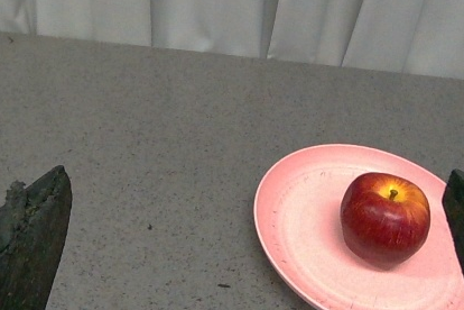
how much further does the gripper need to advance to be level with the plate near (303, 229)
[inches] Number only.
9.6
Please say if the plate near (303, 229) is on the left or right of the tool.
right
